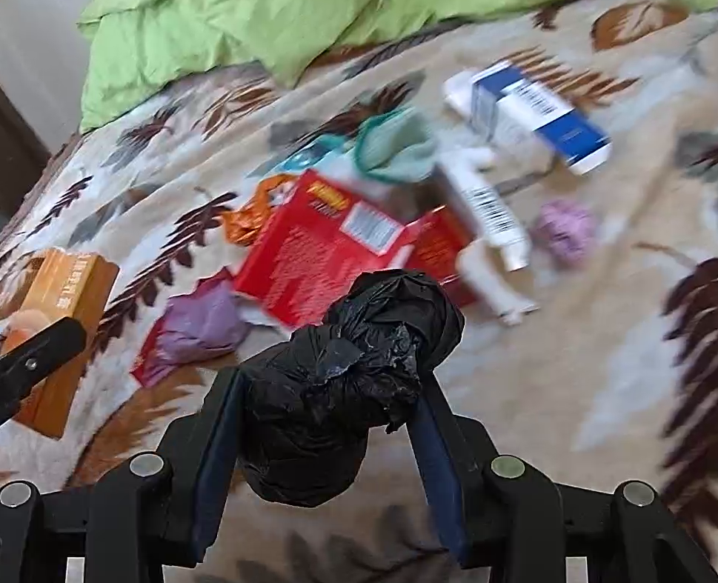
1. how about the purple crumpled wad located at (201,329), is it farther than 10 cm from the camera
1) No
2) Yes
2) Yes
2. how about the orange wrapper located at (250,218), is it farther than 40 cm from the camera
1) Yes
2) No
2) No
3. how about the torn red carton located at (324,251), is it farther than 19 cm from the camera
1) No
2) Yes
2) Yes
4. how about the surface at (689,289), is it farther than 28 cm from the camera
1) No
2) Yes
1) No
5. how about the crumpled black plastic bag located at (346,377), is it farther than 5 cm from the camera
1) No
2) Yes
2) Yes
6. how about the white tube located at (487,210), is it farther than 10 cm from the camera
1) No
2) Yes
2) Yes
